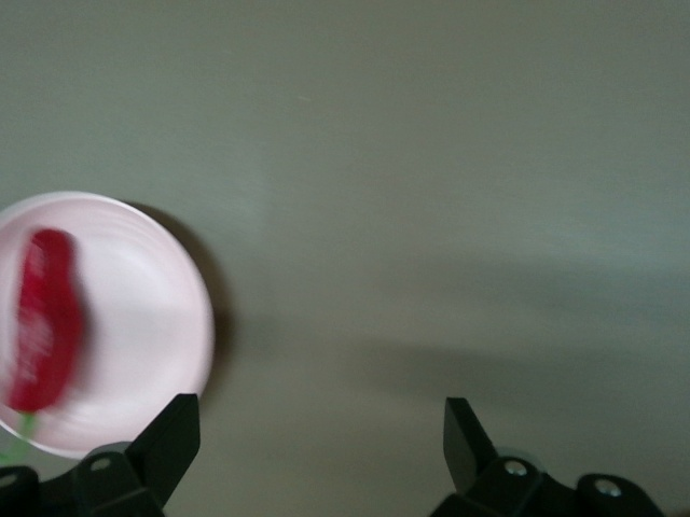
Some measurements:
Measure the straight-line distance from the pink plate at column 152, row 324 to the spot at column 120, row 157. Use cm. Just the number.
13.2
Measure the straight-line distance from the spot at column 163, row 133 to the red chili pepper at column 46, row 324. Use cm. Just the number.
16.3
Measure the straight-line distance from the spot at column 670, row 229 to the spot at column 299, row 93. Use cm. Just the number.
29.3
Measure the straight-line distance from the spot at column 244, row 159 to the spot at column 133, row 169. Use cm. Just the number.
8.8
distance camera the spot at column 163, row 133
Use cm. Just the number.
32.0
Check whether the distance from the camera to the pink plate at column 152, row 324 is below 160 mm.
No
